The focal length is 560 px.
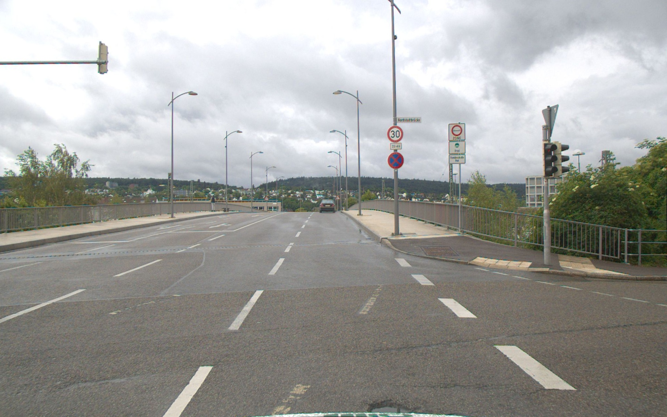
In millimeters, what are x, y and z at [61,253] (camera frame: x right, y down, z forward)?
(-8632, 1430, 17455)

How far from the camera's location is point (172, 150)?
40014mm

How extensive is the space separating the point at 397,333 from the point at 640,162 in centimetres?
1768

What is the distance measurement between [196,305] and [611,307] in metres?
6.45

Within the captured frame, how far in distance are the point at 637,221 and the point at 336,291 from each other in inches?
489

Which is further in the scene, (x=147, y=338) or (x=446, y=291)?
(x=446, y=291)

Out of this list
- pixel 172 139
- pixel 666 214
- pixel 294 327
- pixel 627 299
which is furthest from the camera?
pixel 172 139

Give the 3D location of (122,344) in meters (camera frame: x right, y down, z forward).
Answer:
(-2.39, 1.47, 6.17)

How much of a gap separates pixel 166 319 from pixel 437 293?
4700 millimetres

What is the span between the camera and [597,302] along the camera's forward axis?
368 inches

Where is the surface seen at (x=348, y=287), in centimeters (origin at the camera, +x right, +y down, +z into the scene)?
(18, 144, 1025)

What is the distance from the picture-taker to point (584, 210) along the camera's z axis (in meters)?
17.9

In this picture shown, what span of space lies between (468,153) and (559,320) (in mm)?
13047

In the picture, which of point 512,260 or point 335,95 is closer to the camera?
point 512,260

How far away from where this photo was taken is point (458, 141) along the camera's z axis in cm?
2022

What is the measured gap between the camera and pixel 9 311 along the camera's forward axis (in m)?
7.99

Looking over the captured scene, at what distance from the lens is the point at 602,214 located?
57.9 feet

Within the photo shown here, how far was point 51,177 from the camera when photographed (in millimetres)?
47125

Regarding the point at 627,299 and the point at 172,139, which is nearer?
the point at 627,299

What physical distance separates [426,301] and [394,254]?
730 cm

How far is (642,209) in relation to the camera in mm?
17817

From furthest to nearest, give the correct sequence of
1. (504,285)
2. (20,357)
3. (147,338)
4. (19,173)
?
(19,173)
(504,285)
(147,338)
(20,357)

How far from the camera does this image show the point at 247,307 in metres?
8.30
